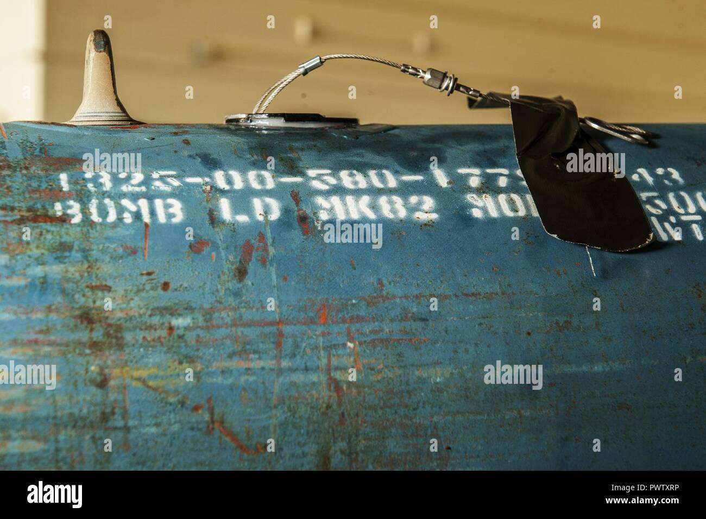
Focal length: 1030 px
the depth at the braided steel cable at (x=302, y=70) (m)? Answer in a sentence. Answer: The estimated depth of the braided steel cable at (x=302, y=70) from the camera is 0.709 meters.
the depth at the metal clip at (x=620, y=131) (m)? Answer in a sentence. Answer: The estimated depth of the metal clip at (x=620, y=131) from the camera is 0.673 meters.
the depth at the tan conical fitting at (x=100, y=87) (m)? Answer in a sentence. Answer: The estimated depth of the tan conical fitting at (x=100, y=87) from the camera is 0.694 meters.
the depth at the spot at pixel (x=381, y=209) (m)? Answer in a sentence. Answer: The estimated depth of the spot at pixel (x=381, y=209) from the camera is 0.614 meters.
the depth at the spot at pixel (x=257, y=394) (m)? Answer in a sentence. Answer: The estimated depth of the spot at pixel (x=257, y=394) from the camera is 0.581 meters.
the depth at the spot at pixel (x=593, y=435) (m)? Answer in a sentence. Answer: The estimated depth of the spot at pixel (x=593, y=435) from the camera is 0.600 meters.
